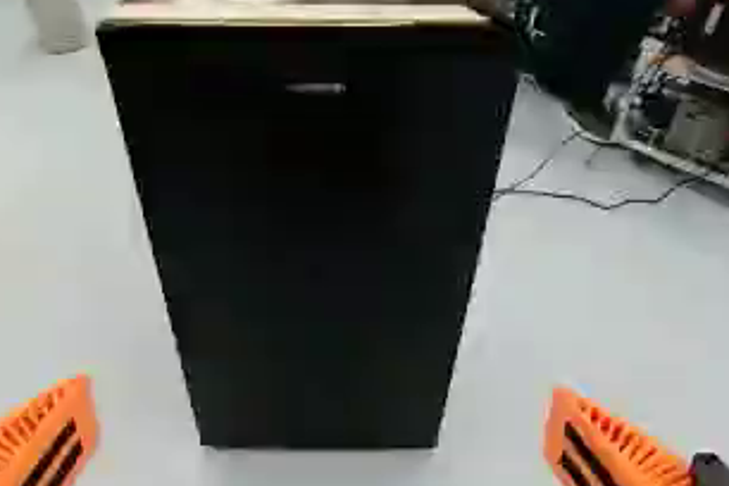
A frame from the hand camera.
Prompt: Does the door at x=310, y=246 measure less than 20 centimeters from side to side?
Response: No

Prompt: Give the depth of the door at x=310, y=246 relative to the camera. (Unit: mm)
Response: 754 millimeters

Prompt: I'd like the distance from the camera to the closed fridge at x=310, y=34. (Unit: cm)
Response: 58.4 centimeters

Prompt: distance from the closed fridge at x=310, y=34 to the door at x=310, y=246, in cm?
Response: 27.1 centimeters

